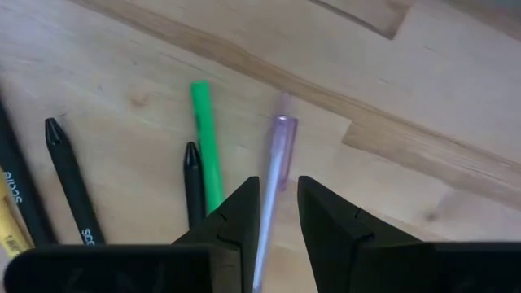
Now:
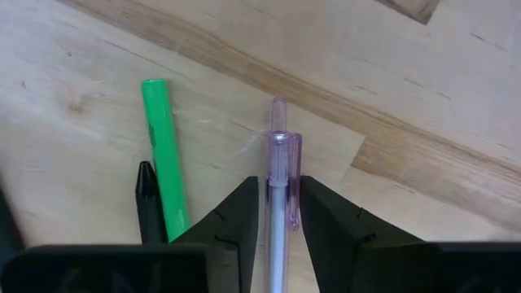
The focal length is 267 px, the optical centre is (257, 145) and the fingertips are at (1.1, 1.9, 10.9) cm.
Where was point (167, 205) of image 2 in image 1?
[207, 175]
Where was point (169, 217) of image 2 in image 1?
[208, 185]
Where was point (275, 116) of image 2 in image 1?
[282, 105]
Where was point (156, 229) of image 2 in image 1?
[198, 194]
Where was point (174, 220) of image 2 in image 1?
[212, 185]
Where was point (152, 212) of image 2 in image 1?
[196, 180]
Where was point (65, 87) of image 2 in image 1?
[132, 88]
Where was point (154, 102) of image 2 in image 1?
[200, 98]
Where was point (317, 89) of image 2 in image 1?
[313, 85]
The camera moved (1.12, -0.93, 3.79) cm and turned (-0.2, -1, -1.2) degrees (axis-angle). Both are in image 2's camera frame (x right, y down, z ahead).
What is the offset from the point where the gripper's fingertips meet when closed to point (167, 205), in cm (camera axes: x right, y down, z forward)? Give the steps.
In image 1: (207, 175)
Lens distortion: small
Corrected for the turn = (207, 175) rotated by (0.2, 1, 1.2) degrees = (211, 173)
Disparity in x = 211 - 167 = 44 px
Pixels from centre = 211 - 257 = -46 px
Depth = (focal length * move right - pixels from centre * move ahead) / disparity = (267 * 1.12 - (-46) * 3.79) / 44 = (299.04 - (-174.34)) / 44 = 473.38 / 44 = 10.8 cm
Right of the camera = (x - centre x) * depth / focal length = (167 - 257) * 10.8 / 267 = -3.6 cm
Down from the camera = (y - centre y) * depth / focal length = (205 - 145) * 10.8 / 267 = 2.4 cm
From the fingertips = (right, down, depth) - fingertips = (-3.6, 2.4, 10.8) - (1.1, 1.9, 10.9) = (-4.7, 0.5, -0.1) cm
Would closing now pinch that exact spot? maybe
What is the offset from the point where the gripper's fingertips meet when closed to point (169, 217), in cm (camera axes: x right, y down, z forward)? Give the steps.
In image 1: (208, 185)
Lens distortion: small
Corrected for the turn = (208, 185) rotated by (0.2, 1, 1.2) degrees = (212, 183)
Disparity in x = 212 - 169 = 43 px
Pixels from centre = 212 - 257 = -45 px
Depth = (focal length * move right - pixels from centre * move ahead) / disparity = (267 * 1.12 - (-45) * 3.79) / 43 = (299.04 - (-170.55)) / 43 = 469.59 / 43 = 10.9 cm
Right of the camera = (x - centre x) * depth / focal length = (169 - 257) * 10.9 / 267 = -3.6 cm
Down from the camera = (y - centre y) * depth / focal length = (217 - 145) * 10.9 / 267 = 2.9 cm
From the fingertips = (right, down, depth) - fingertips = (-3.6, 2.9, 10.9) - (1.1, 1.9, 10.9) = (-4.7, 1.0, 0.0) cm
Would closing now pinch that exact spot? maybe
